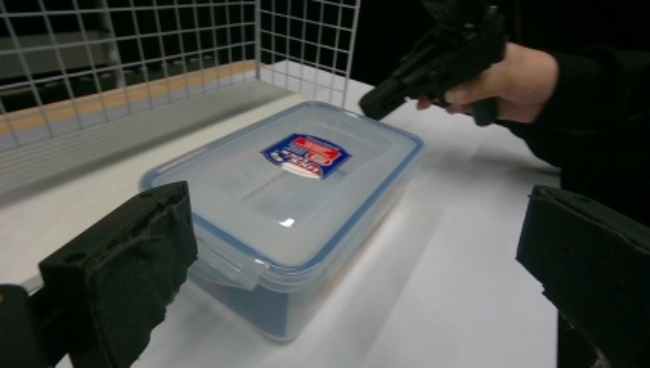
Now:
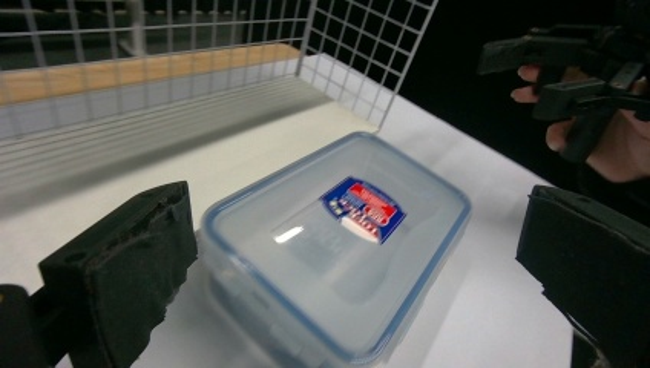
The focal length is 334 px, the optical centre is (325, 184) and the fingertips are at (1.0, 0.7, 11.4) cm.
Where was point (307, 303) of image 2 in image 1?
[240, 230]
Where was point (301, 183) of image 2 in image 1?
[244, 142]
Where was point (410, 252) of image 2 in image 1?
[354, 183]
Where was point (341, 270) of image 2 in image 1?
[279, 202]
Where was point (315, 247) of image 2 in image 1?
[252, 187]
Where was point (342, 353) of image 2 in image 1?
[275, 267]
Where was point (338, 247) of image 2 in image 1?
[276, 185]
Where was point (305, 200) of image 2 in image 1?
[247, 154]
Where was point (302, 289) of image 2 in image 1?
[237, 220]
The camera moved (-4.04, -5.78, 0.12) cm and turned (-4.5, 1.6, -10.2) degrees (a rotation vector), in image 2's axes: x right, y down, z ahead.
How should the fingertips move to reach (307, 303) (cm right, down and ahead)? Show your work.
Same point in image 1: (240, 230)
Lens distortion: small
With the camera's turn undone = (240, 230) rotated by (4.5, -1.6, 10.2) degrees = (226, 187)
Parallax in y = 187 - 303 = -116 px
Pixels from centre = 187 - 184 = 3 px
Depth = (focal length * move down - pixels from centre * move ahead) / parallax = (334 * (-5.78) - 3 * 0.12) / (-116) = (-1930.52 - 0.36) / (-116) = -1930.88 / (-116) = 16.6 cm
Right of the camera = (x - centre x) * depth / focal length = (307 - 325) * 16.6 / 334 = -0.9 cm
Down from the camera = (y - centre y) * depth / focal length = (303 - 184) * 16.6 / 334 = 5.9 cm
From the fingertips = (right, down, depth) - fingertips = (-0.9, 5.9, 16.6) - (1.0, 0.7, 11.4) = (-1.9, 5.2, 5.2) cm
Between the fingers? no
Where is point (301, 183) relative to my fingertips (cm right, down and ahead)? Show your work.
Same point in image 1: (244, 142)
Lens distortion: small
With the camera's turn undone = (244, 142) rotated by (4.5, -1.6, 10.2) degrees = (244, 100)
Parallax in y = 100 - 183 = -83 px
Pixels from centre = 100 - 184 = -84 px
Depth = (focal length * move down - pixels from centre * move ahead) / parallax = (334 * (-5.78) - (-84) * 0.12) / (-83) = (-1930.52 - (-10.08)) / (-83) = -1920.44 / (-83) = 23.1 cm
Right of the camera = (x - centre x) * depth / focal length = (301 - 325) * 23.1 / 334 = -1.7 cm
Down from the camera = (y - centre y) * depth / focal length = (183 - 184) * 23.1 / 334 = -0.1 cm
From the fingertips = (right, down, depth) - fingertips = (-1.7, -0.1, 23.1) - (1.0, 0.7, 11.4) = (-2.7, -0.8, 11.7) cm
Between the fingers? no
